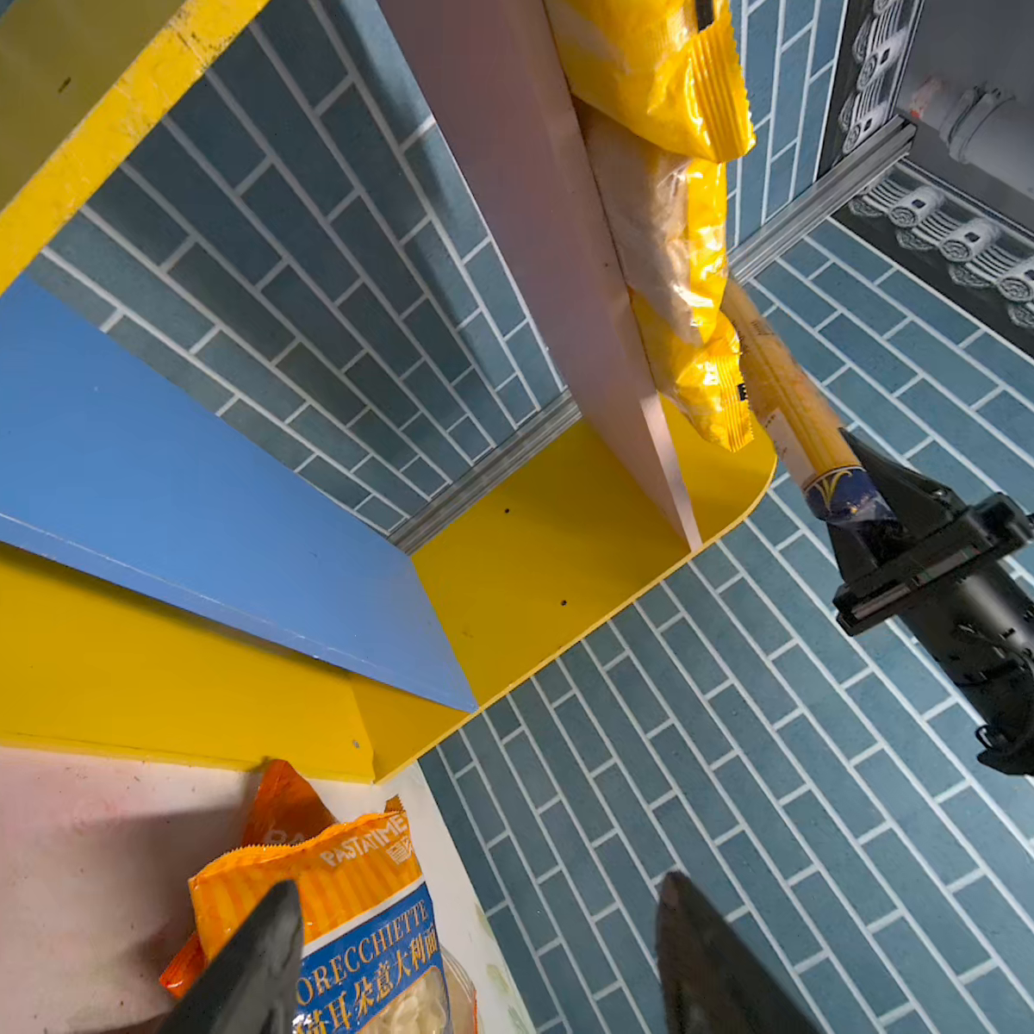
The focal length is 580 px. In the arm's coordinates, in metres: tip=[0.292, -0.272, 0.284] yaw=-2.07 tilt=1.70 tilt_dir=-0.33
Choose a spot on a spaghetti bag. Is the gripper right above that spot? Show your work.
Spaghetti bag: pixel (650, 59)
Spot straight below the gripper: left of the image
Gap right in the image ≈ -0.099 m (measured parallel to the ground, though from here the point appears right of the landing spot)
Gap up in the image ≈ 0.112 m
Image right, in the arm's axes = (cos(yaw), sin(yaw)) = (cos(-2.07), sin(-2.07)) = (-0.479, -0.878)
Image up, in the arm's axes = (-sin(yaw), cos(yaw)) = (0.878, -0.479)
Move = gap right · image right + gap up · image up = -0.099 · (-0.479, -0.878) + 0.112 · (0.878, -0.479) = (0.146, 0.033) m
Goal = tip + move = (0.292, -0.272) + (0.146, 0.033) = (0.438, -0.239) m
Length of the move = √(0.146² + 0.033²) = 0.150 m
Lined up (within 0.02 m)? 0.150 ≥ 0.02, so no
